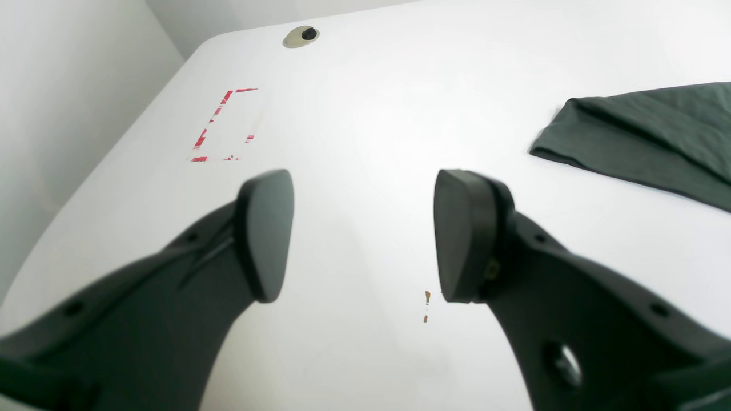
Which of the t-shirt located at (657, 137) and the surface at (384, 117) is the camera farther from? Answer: The surface at (384, 117).
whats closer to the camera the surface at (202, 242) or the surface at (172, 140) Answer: The surface at (202, 242).
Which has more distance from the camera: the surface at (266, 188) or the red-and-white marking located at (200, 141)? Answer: The red-and-white marking located at (200, 141).
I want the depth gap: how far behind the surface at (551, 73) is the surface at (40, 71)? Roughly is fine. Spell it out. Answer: Fifteen centimetres.
